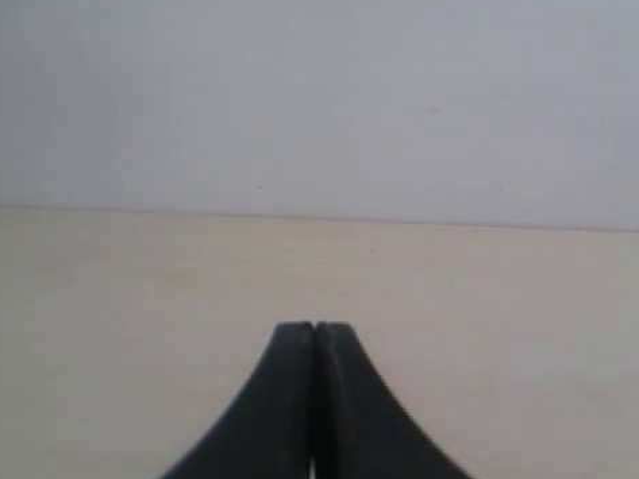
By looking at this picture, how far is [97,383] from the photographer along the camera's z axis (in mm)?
455

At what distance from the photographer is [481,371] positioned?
49.2cm

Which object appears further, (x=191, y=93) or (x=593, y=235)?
(x=593, y=235)

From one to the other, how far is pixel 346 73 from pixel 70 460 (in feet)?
1.352

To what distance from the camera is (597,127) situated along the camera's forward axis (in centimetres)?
67.6

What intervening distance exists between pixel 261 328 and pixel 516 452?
20.4cm

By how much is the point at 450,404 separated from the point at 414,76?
325 millimetres

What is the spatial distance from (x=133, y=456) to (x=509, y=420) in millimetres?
239

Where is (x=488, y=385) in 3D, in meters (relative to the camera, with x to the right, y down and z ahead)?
(0.119, 0.102, 0.479)

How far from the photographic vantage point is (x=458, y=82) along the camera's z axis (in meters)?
0.646

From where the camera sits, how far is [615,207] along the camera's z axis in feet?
2.373

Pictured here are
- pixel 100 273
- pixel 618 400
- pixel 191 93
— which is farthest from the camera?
pixel 191 93

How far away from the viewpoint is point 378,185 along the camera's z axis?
698mm

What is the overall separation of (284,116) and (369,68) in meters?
0.096

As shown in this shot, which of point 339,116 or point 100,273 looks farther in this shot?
point 339,116

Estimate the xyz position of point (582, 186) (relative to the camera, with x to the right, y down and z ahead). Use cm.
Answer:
(27.9, -5.6, 70.9)

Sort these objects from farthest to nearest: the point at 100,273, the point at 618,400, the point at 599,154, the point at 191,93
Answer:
the point at 599,154 → the point at 191,93 → the point at 100,273 → the point at 618,400

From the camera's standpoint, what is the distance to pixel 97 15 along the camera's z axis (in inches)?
23.56

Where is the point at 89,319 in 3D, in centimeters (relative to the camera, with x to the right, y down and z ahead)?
(-17.8, 6.1, 52.2)

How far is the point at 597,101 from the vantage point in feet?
2.174

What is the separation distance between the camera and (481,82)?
647 millimetres

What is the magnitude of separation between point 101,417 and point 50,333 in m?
0.107

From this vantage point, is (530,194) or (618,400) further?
(530,194)
